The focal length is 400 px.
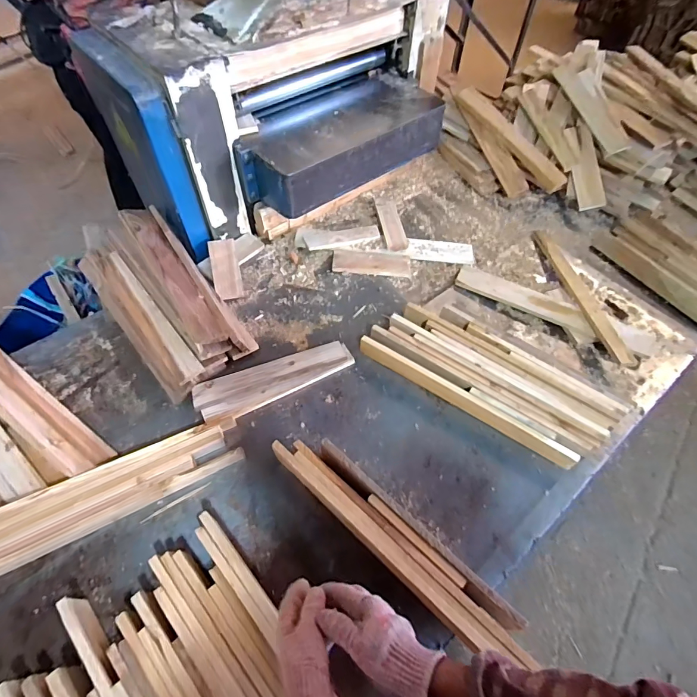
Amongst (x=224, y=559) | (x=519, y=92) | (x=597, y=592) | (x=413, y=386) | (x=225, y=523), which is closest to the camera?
(x=224, y=559)

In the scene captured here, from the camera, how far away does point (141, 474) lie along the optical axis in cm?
73.2

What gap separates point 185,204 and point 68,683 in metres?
0.90

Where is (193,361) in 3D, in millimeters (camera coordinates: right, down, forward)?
(-331, 27, 861)

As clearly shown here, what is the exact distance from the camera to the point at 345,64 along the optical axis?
106.1 centimetres

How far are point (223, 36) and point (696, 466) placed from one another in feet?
6.10

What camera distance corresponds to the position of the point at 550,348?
37.63 inches

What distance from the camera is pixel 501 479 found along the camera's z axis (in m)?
0.78

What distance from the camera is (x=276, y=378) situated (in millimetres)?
876

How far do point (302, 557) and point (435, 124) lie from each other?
3.530 feet

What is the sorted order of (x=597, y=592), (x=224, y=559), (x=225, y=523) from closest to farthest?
(x=224, y=559) → (x=225, y=523) → (x=597, y=592)

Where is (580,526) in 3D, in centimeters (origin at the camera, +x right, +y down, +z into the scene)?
(75.4, 57.8, 131.3)

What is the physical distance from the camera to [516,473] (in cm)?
78.4

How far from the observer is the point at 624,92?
119.5cm

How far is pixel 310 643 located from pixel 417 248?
3.016 feet

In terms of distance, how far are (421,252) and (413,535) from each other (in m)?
0.73

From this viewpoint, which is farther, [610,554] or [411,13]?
[610,554]

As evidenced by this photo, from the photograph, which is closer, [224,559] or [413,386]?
[224,559]

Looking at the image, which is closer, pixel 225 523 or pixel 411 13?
pixel 225 523

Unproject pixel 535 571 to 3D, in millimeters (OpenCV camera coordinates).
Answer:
(578, 686, 1246)

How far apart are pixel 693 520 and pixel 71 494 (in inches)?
68.59

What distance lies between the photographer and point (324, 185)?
3.204 ft

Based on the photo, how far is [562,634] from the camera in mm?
1160
